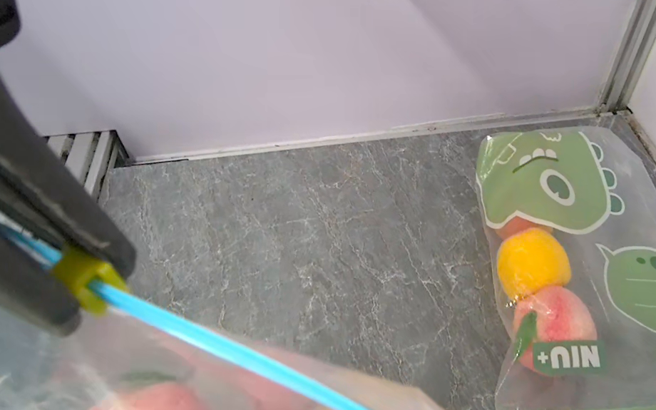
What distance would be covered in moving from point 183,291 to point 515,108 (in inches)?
19.69

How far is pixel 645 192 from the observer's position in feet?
1.626

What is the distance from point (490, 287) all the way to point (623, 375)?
0.520 feet

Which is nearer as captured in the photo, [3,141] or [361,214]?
[3,141]

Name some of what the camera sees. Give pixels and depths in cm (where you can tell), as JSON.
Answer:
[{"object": "blue zipper", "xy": [262, 363]}, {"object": "single yellow slider", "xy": [79, 282], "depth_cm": 11.7}]

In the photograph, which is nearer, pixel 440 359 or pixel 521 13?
pixel 440 359

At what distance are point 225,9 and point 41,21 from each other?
0.195 metres

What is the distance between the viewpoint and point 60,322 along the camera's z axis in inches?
4.48

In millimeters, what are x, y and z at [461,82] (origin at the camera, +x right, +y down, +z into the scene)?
(192, -163, 652)

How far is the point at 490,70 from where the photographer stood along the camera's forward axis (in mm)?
639

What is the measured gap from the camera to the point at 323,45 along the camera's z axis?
2.014 ft

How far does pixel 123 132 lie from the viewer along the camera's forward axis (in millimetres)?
700

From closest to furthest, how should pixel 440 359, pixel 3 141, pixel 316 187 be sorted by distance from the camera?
1. pixel 3 141
2. pixel 440 359
3. pixel 316 187

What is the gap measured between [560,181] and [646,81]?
286 mm

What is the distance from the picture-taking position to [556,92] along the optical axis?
0.663 metres

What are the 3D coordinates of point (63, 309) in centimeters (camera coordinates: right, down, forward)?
(-5.2, 2.0, 11.3)

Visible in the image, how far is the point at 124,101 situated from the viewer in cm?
66.8

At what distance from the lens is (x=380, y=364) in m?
0.461
